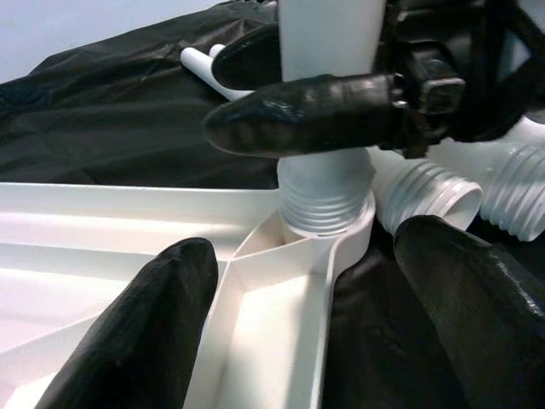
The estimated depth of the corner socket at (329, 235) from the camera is seven inches.
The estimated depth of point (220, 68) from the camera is seven inches.
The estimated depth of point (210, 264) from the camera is four inches.
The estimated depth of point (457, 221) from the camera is seven inches.
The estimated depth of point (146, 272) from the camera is three inches.
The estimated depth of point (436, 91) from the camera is four inches.
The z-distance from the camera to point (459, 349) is three inches.
